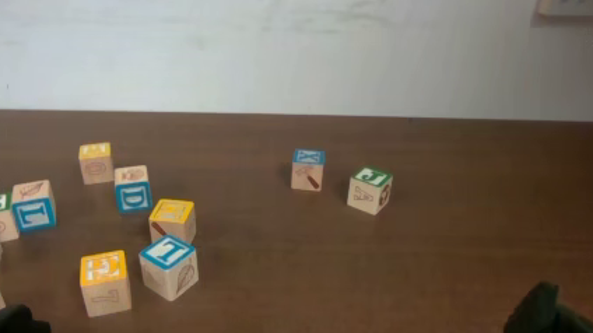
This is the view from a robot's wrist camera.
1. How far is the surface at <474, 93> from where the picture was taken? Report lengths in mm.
Around 645 millimetres
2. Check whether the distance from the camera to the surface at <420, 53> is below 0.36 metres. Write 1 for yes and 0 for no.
0
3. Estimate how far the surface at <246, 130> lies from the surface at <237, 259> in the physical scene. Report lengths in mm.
Around 249 millimetres
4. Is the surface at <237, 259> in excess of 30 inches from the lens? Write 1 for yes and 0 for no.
0
